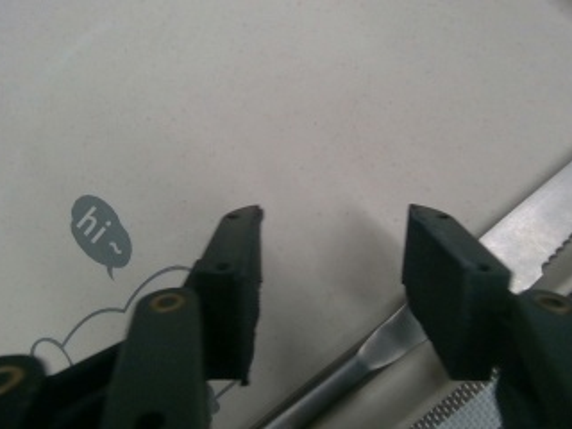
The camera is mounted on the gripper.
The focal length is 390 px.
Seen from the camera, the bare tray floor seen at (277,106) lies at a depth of 141 mm.
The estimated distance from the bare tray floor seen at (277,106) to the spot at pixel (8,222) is 115 mm.
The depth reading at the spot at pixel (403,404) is 121 mm.
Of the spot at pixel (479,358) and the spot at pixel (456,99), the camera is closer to the spot at pixel (479,358).
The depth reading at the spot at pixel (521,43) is 128 mm.
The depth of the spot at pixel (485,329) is 70 mm.
